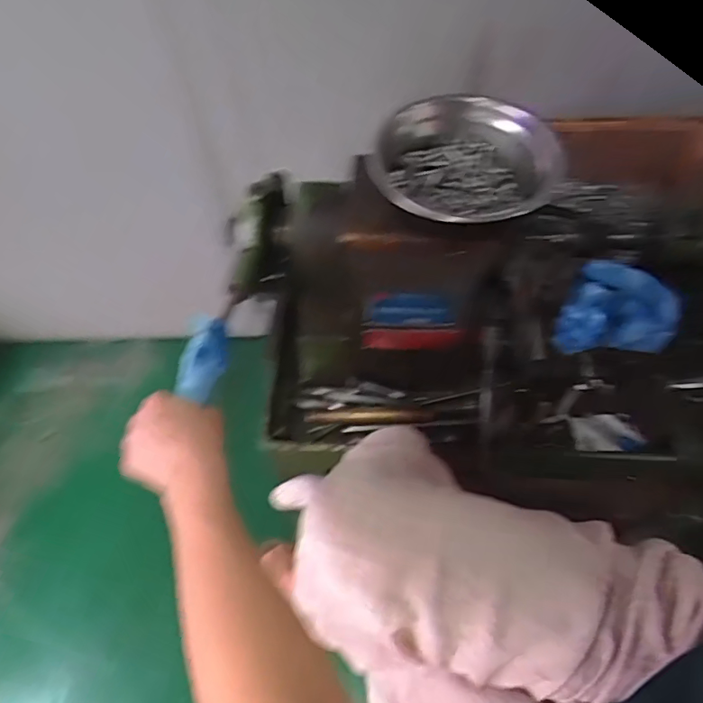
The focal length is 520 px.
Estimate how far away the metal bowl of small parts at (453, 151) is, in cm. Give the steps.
Edges: (365, 160), (566, 160)
Physical size ≈ 18.9 cm
Apparent size = 566 − 365 = 201 px
Distance from the camera = focal length × physical size / apparent size = 520 × 18.9 / 201 = 48.9 cm
